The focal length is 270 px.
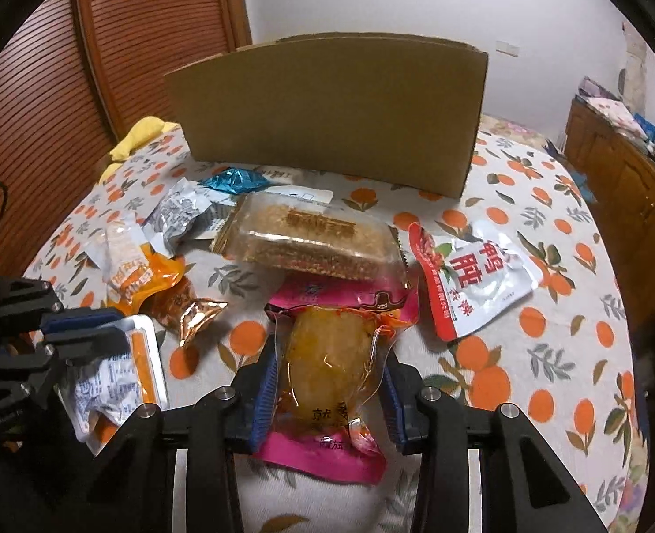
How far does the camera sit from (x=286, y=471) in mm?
93

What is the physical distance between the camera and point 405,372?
0.089 meters

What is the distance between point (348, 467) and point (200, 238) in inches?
6.74

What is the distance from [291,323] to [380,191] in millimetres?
143

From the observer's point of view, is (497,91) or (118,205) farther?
(497,91)

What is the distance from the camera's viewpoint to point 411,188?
0.213 m

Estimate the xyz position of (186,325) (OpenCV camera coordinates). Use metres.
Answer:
(-0.073, 0.030, 0.125)

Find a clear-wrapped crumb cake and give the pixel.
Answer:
(307,240)

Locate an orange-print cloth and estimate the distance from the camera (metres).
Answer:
(532,332), 0.122 metres

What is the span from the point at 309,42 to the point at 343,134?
0.264 feet

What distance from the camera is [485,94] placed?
1.434m

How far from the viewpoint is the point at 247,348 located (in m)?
0.135

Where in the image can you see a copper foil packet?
(188, 310)

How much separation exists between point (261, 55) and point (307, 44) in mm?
41

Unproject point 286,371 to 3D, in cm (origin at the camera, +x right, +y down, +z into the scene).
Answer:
(-1.5, 3.9, 9.6)

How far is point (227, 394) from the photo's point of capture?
73 mm

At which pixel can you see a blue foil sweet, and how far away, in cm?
[232,180], 19.8 cm

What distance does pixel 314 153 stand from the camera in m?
0.224

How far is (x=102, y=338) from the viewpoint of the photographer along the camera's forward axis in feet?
0.327

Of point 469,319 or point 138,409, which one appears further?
point 469,319

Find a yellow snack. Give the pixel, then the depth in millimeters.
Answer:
[329,368], 93 millimeters

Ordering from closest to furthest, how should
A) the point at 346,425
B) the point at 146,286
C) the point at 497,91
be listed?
the point at 346,425, the point at 146,286, the point at 497,91
